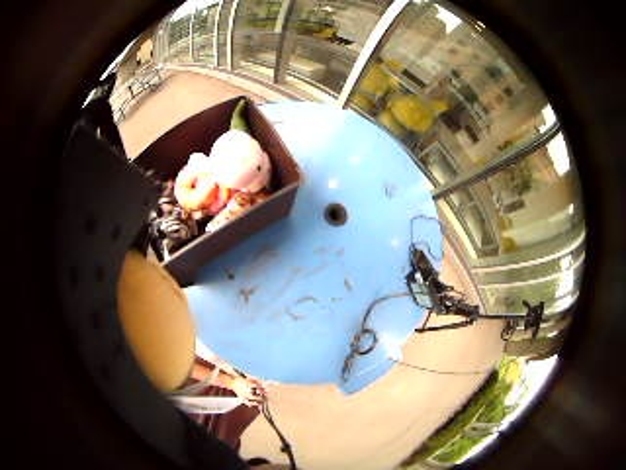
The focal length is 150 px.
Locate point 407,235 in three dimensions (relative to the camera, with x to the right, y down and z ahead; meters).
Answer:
(0.340, 0.036, 0.503)

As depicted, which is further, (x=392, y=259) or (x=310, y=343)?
(x=392, y=259)

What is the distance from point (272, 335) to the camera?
0.307 m

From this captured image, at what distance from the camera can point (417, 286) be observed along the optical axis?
0.412 m

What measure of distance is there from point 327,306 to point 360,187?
40.7 cm

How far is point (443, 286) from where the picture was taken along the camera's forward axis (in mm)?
332

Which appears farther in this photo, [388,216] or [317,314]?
[388,216]

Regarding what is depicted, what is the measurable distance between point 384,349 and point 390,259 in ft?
1.019

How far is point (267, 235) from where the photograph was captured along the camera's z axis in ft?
1.254

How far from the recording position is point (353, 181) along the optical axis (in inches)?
20.13

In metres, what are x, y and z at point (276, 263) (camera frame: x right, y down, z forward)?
(-0.106, 0.096, 0.368)

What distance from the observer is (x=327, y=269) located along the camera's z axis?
0.398 meters

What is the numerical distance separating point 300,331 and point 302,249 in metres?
0.221

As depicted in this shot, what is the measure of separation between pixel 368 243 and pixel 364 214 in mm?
100

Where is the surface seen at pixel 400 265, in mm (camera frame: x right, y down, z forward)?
(284, 135, 460)

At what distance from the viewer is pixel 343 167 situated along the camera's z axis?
0.520 meters

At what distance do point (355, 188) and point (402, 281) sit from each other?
36.1 centimetres

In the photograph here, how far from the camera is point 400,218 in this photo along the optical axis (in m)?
0.515

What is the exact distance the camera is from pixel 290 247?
0.390m

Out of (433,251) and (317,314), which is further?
(433,251)

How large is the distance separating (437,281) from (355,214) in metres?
0.340
